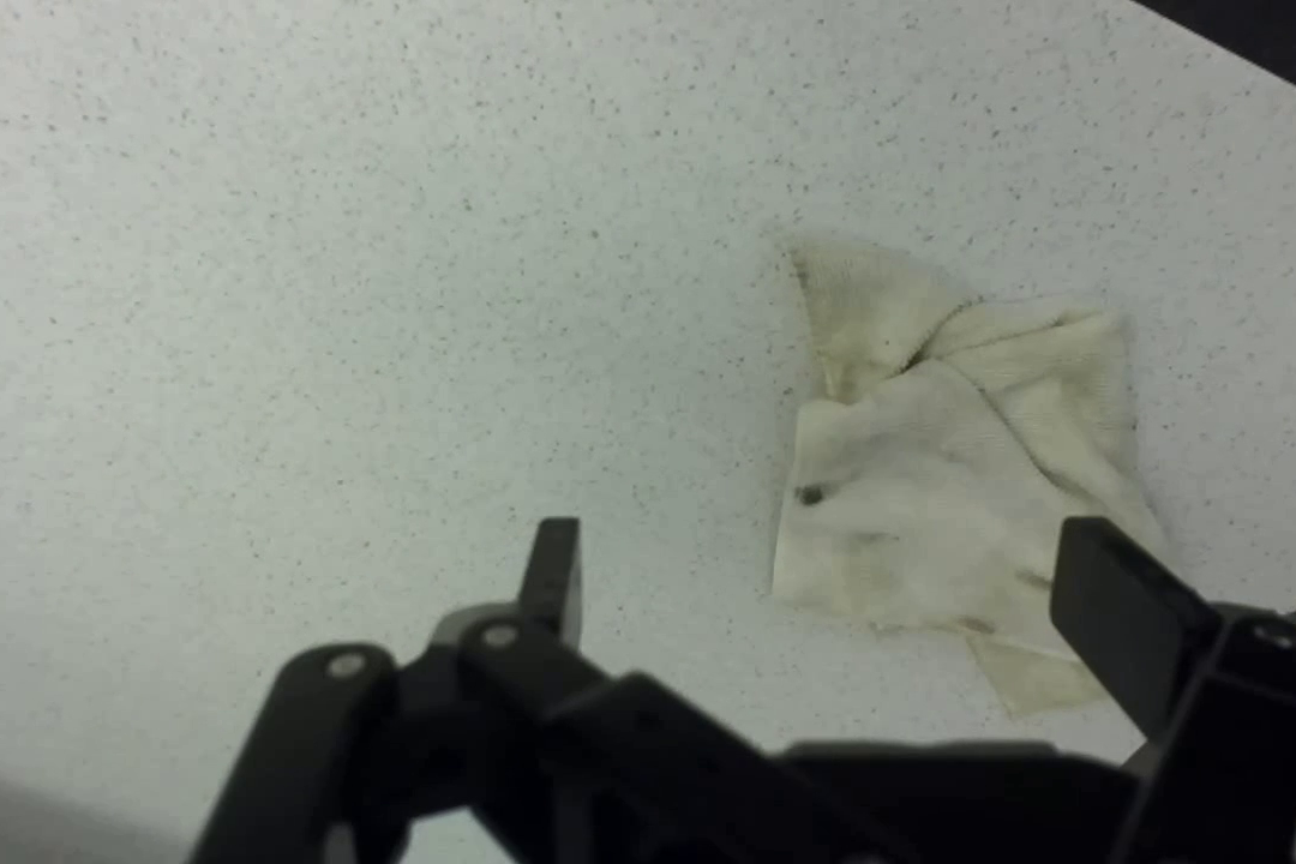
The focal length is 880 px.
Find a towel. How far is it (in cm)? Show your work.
Pixel: (915, 480)
Opposite edges: (790, 468), (1140, 482)
Size in pixels = sqrt((1140 - 790)^2 + (482 - 468)^2) = 350 px
Actual size: about 14.3 cm
Distance = focal length * actual size / size in pixels = 880 * 14.3 / 350 = 36.0 cm
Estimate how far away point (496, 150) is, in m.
0.33
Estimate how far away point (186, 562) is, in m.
0.43
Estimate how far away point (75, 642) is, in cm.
45.5
